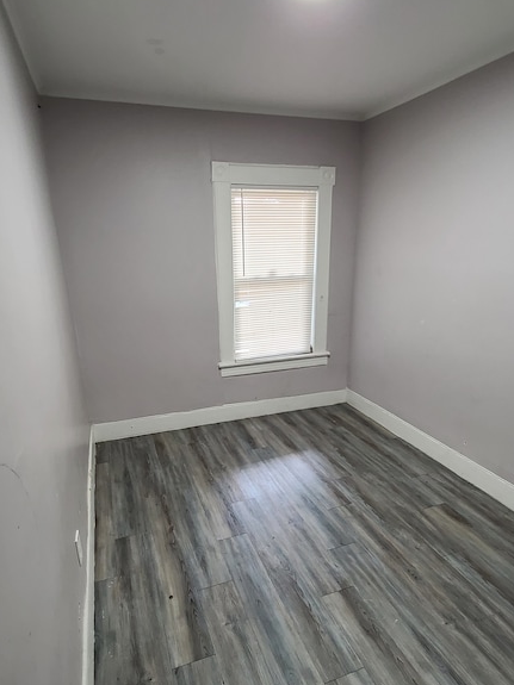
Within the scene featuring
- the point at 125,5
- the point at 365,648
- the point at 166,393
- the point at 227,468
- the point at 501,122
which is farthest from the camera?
the point at 166,393

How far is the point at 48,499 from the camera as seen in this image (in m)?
1.22

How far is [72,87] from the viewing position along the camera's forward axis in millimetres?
2725

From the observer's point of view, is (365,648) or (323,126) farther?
(323,126)

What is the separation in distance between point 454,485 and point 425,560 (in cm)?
79

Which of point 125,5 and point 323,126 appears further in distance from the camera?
point 323,126

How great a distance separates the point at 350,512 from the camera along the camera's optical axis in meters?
2.32

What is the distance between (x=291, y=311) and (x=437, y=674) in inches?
107

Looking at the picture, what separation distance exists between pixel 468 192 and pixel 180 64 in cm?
173

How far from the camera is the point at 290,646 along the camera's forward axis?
1.51m

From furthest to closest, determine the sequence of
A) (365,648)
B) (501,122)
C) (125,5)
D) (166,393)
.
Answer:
(166,393)
(501,122)
(125,5)
(365,648)

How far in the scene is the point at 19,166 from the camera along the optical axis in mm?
1693

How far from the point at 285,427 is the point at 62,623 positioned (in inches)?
96.7

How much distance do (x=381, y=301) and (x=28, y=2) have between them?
103 inches

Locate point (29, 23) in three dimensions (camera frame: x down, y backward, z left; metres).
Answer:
(-1.28, -1.96, 0.93)

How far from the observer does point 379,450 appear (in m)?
3.04

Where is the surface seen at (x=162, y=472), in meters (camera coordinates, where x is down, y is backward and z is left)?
(0.90, -2.80, 0.64)

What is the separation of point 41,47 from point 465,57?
208 cm

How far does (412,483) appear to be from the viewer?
2615 mm

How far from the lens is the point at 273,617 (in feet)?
5.39

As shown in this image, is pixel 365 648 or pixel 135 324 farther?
pixel 135 324

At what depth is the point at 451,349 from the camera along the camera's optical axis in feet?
8.95

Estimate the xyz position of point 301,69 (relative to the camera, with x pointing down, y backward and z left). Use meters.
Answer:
(-1.44, -2.50, -0.24)
